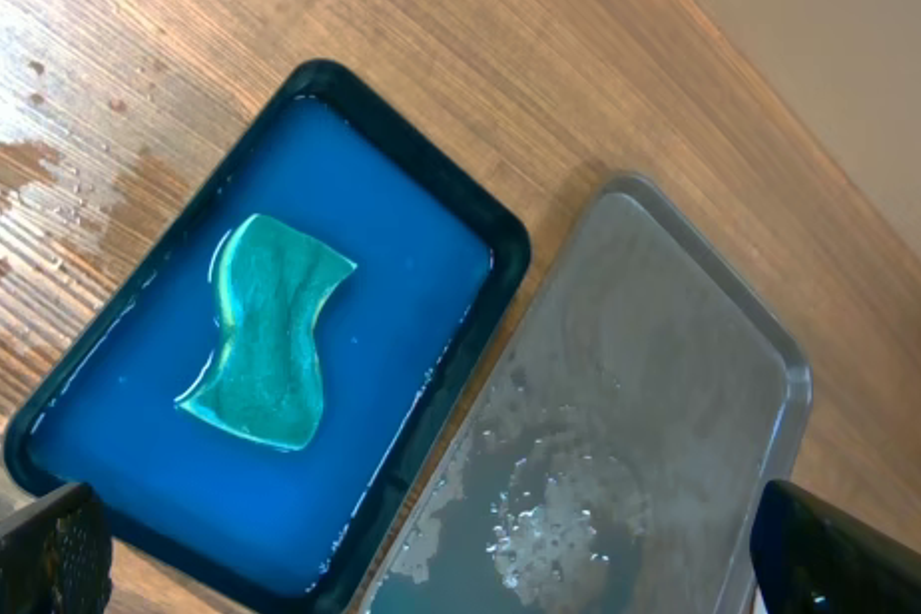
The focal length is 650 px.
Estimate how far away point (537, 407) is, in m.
0.451
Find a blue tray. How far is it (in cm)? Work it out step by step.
Pixel: (268, 519)
Edges: (148, 550), (458, 168)
Size in the image = sqrt((458 - 148)^2 + (550 - 168)^2) = 492 px
Actual size ≈ 28.0 cm
Depth = focal length * actual size / size in the image = 650 * 28.0 / 492 = 37.0 cm
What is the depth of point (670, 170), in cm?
54.6
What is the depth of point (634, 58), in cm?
54.5
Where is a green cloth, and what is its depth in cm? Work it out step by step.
Pixel: (278, 270)
Edges: (242, 436), (295, 232)
Size in the image = sqrt((295 - 242)^2 + (436 - 232)^2) = 211 px
Actual size ≈ 11.6 cm
Depth = focal length * actual size / size in the image = 650 * 11.6 / 211 = 35.7 cm
